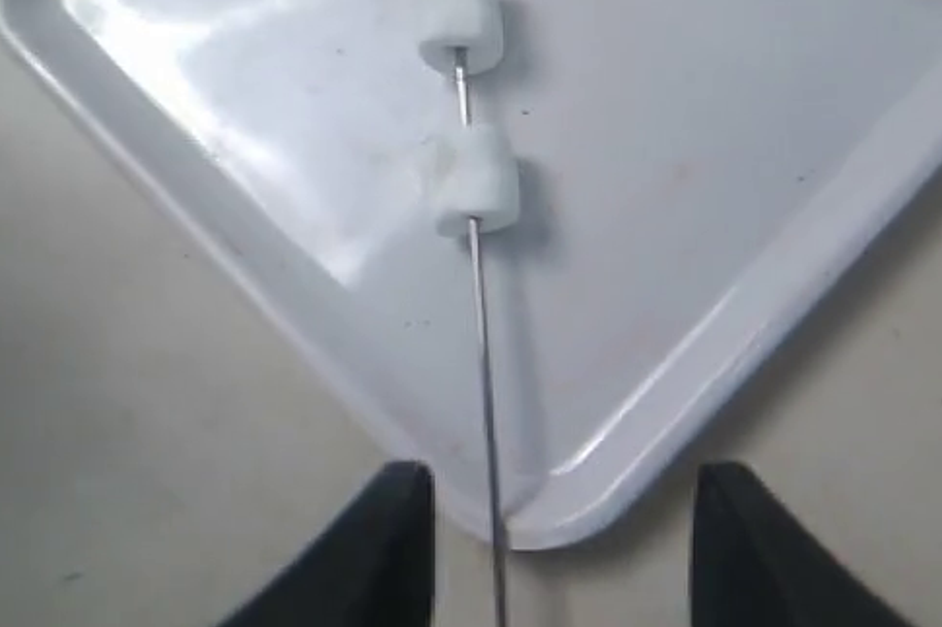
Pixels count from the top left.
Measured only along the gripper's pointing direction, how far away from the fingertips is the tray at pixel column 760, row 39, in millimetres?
156 millimetres
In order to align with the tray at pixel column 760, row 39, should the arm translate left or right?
Right
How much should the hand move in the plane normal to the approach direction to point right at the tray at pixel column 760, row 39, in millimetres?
52 millimetres right, then 42 millimetres up
